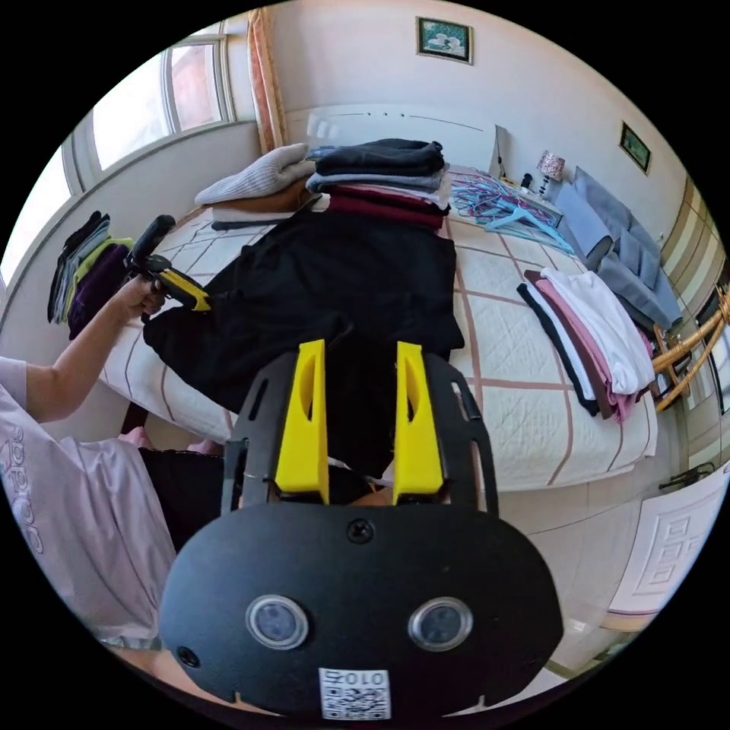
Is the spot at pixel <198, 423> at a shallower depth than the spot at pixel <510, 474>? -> No
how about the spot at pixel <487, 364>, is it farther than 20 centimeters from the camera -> Yes
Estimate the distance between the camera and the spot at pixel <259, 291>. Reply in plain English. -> The camera is 36.1 centimeters from the spot at pixel <259, 291>.
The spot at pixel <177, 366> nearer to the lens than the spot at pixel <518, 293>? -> Yes
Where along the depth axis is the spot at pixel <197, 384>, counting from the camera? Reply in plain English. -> 28.4 centimeters.
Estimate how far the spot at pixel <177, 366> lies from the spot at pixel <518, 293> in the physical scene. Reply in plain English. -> Straight line: 70.1 centimeters.
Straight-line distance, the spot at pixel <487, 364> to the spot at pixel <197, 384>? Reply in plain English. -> 46.8 centimeters or so.
